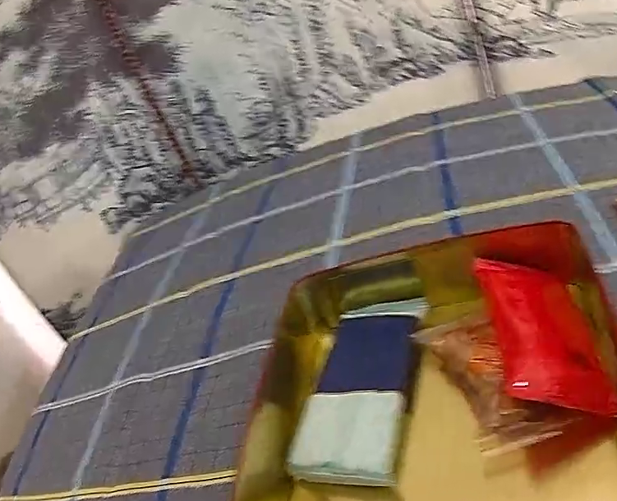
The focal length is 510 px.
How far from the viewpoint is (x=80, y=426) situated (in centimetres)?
39.9

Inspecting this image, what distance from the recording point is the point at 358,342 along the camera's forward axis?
295mm

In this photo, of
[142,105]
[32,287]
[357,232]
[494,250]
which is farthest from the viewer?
[32,287]

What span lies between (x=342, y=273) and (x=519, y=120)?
1.122 ft

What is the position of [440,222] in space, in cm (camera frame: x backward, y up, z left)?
(-40.4, 2.5, -10.6)

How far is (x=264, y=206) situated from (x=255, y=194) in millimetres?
52

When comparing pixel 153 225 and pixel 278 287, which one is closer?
pixel 278 287

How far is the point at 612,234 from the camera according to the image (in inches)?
12.16

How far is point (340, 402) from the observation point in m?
0.26

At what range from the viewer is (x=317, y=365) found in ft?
1.02

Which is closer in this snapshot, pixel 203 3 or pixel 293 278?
pixel 293 278

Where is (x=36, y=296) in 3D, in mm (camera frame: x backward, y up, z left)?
(-994, -60, 601)

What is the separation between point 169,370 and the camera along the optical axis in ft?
1.31

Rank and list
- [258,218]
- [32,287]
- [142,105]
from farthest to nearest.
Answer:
[32,287] → [142,105] → [258,218]

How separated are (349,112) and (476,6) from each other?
256 mm

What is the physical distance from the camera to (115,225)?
0.90 meters

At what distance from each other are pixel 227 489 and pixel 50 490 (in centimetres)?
19.7

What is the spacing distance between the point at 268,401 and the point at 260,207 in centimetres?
36.3

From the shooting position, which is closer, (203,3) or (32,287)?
(203,3)

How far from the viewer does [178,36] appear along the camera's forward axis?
724 mm

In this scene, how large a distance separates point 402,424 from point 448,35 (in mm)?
638

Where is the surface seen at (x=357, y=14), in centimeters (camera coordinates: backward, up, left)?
(-70.2, 35.7, -5.1)

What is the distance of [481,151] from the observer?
492mm
